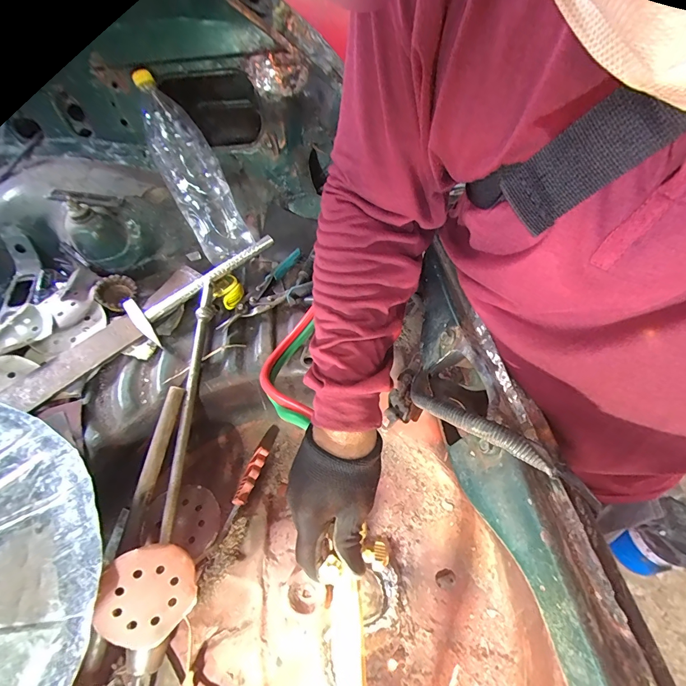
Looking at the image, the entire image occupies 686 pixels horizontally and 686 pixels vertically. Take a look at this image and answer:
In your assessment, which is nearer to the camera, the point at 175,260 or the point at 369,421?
the point at 369,421

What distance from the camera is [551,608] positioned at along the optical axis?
0.22 meters

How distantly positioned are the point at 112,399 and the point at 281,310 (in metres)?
0.30

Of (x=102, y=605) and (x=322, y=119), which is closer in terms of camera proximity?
(x=102, y=605)

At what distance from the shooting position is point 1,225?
0.74 m

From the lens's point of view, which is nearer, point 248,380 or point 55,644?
point 55,644

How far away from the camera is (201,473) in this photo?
24.94 inches

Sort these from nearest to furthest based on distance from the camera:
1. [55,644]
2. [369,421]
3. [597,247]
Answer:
[597,247], [369,421], [55,644]

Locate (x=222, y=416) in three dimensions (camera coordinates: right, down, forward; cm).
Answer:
(-21.4, 13.0, 66.0)

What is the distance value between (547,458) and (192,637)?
53.3 centimetres

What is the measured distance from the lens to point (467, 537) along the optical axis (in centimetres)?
56.1

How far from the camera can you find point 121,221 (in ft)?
2.23

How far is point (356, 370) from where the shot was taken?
0.34m

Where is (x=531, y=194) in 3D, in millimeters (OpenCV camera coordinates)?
(89, -70, 176)

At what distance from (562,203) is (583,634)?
0.22 metres

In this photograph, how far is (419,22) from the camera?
0.20m

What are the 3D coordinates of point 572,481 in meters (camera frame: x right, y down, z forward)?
(0.151, 0.091, 0.245)

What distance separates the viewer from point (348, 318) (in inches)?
13.88

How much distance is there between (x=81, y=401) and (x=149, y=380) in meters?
0.10

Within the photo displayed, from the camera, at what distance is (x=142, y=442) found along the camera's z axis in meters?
0.56

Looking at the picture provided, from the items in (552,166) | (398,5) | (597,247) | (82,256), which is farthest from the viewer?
(82,256)

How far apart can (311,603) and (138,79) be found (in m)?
0.79

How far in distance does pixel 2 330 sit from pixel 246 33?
622 millimetres
